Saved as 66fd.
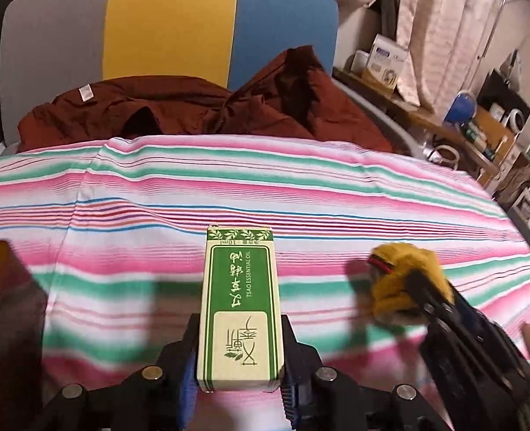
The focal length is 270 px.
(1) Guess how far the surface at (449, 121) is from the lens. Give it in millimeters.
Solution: 1467
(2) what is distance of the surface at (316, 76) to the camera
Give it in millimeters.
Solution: 639
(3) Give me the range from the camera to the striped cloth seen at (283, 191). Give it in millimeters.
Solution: 282
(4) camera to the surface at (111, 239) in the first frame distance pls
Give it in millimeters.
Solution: 181
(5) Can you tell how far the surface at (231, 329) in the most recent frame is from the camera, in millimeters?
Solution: 91
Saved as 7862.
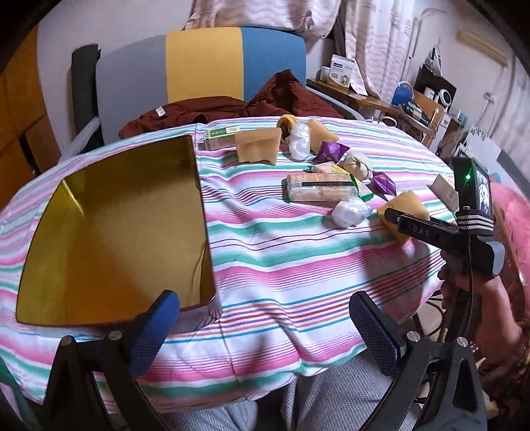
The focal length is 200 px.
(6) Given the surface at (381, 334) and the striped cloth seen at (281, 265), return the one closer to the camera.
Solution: surface at (381, 334)
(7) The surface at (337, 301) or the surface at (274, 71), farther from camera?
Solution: surface at (274, 71)
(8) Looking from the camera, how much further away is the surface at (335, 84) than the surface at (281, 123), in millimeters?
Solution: 674
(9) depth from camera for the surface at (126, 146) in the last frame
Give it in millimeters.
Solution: 379
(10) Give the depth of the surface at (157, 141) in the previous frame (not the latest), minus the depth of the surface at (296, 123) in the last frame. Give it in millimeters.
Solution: -57
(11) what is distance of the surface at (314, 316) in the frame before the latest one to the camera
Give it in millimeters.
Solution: 181
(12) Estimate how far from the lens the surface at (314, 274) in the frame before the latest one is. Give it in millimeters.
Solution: 210
